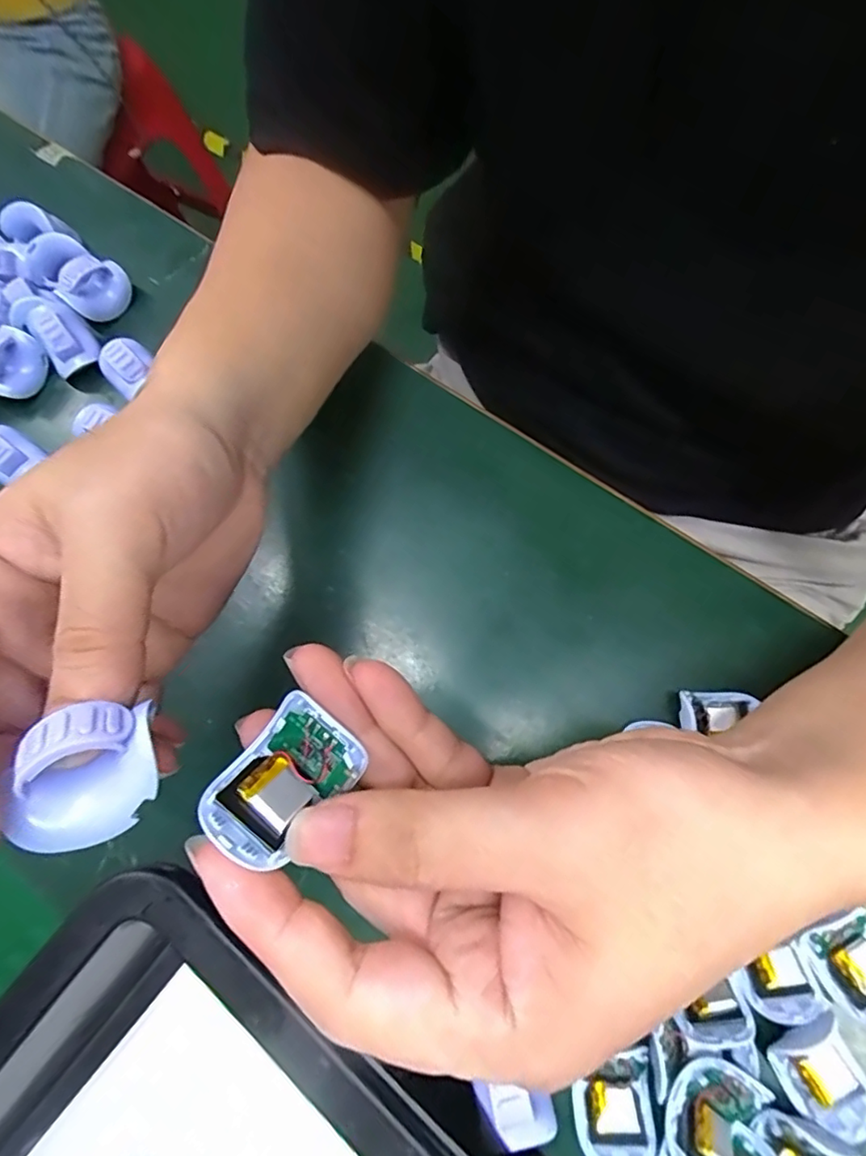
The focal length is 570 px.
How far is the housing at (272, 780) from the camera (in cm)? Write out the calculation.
Edge pixels: (338, 722), (222, 854)
Real size: about 4.7 cm
Size in the image = sqrt((338 - 222)^2 + (854 - 722)^2) = 176 px
Distance = focal length * real size / size in the image = 570 * 4.7 / 176 = 15.2 cm
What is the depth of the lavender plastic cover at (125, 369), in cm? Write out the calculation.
Edge pixels: (105, 343), (144, 383)
Real size: about 3.3 cm
Size in the image = sqrt((144 - 105)^2 + (383 - 343)^2) = 56 px
Distance = focal length * real size / size in the image = 570 * 3.3 / 56 = 33.6 cm
